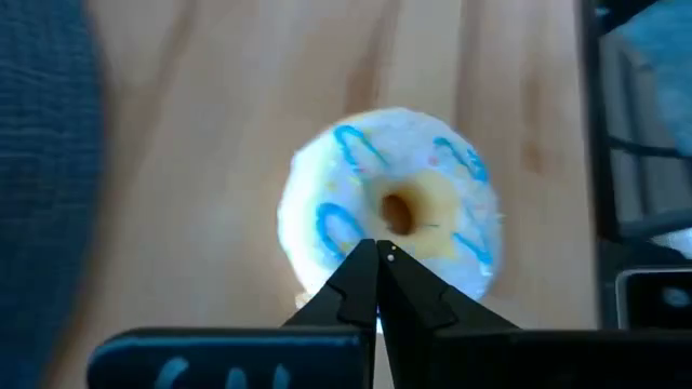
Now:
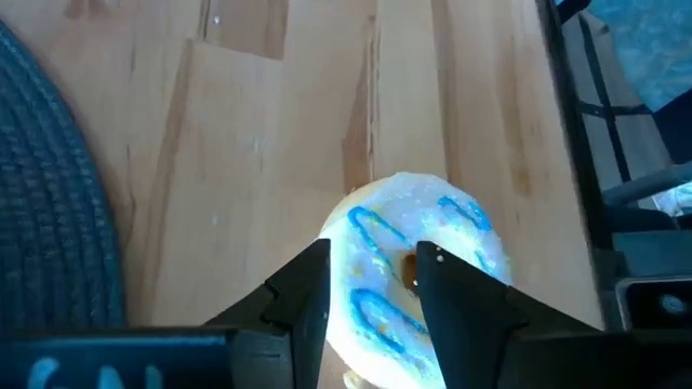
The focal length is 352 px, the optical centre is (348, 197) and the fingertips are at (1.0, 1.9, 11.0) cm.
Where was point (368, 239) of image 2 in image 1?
[349, 157]
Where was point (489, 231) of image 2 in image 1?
[484, 183]
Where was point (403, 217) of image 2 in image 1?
[392, 145]
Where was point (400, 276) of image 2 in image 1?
[377, 206]
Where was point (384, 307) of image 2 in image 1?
[350, 226]
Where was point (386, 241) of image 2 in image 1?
[368, 163]
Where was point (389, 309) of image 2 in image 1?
[355, 230]
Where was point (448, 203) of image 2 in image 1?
[444, 145]
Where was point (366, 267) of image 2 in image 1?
[342, 184]
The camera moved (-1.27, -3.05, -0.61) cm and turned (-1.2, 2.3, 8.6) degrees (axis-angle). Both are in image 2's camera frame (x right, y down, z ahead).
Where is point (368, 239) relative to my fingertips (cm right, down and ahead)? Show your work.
In image 1: (349, 157)
Lens distortion: small
Without the rotation = (349, 157) rotated by (1.2, -2.3, -8.6) degrees = (328, 151)
Shift in y = 151 - 239 = -88 px
Pixels from centre = 151 - 197 = -46 px
Depth = (focal length * move down - pixels from centre * move ahead) / shift = (352 * (-3.05) - (-46) * (-0.61)) / (-88) = (-1073.6 - 28.06) / (-88) = -1101.66 / (-88) = 12.5 cm
Right of the camera = (x - centre x) * depth / focal length = (368 - 348) * 12.5 / 352 = 0.7 cm
Down from the camera = (y - centre y) * depth / focal length = (239 - 197) * 12.5 / 352 = 1.5 cm
From the fingertips = (right, down, depth) - fingertips = (0.7, 1.5, 12.5) - (1.0, 1.9, 11.0) = (-0.3, -0.4, 1.5) cm
Is that point where the fingertips would close? no
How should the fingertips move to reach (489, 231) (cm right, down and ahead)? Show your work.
In image 1: (484, 183)
Lens distortion: small
Without the rotation = (484, 183) rotated by (1.2, -2.3, -8.6) degrees = (464, 157)
Shift in y = 157 - 231 = -74 px
Pixels from centre = 157 - 197 = -40 px
Depth = (focal length * move down - pixels from centre * move ahead) / shift = (352 * (-3.05) - (-40) * (-0.61)) / (-74) = (-1073.6 - 24.4) / (-74) = -1098 / (-74) = 14.8 cm
Right of the camera = (x - centre x) * depth / focal length = (489 - 348) * 14.8 / 352 = 5.9 cm
Down from the camera = (y - centre y) * depth / focal length = (231 - 197) * 14.8 / 352 = 1.4 cm
From the fingertips = (right, down, depth) - fingertips = (5.9, 1.4, 14.8) - (1.0, 1.9, 11.0) = (4.9, -0.5, 3.8) cm
Is that point where the fingertips would close? no
